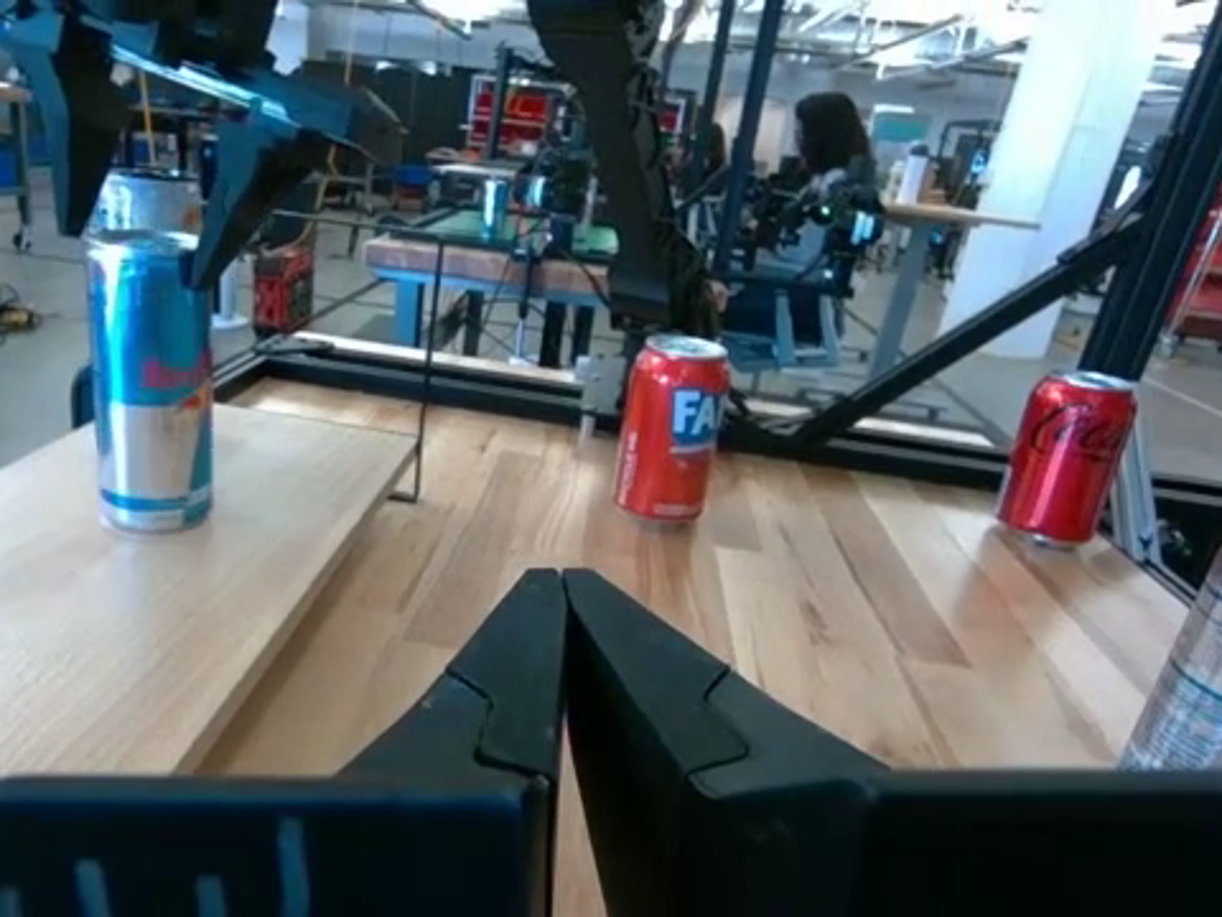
Q1. Give me a length estimate for the red Coca-Cola can at (1080, 406). Report lengths in inches. No need to be exact. Write numbers in words.
A1. Five inches

Q2. Say the depth of the red Coca-Cola can at (1080, 406). Report lengths in inches. No need to be exact. Write numbers in words.
A2. Twenty-three inches

Q3. Say the depth of the blue can at (154, 340). Report lengths in inches. No need to be exact. Write numbers in words.
A3. Fifteen inches

Q4. distance the red Coca-Cola can at (1080, 406) and the blue can at (154, 340)
Report lengths in inches. No need to be exact. Write numbers in words.
A4. Twenty-four inches

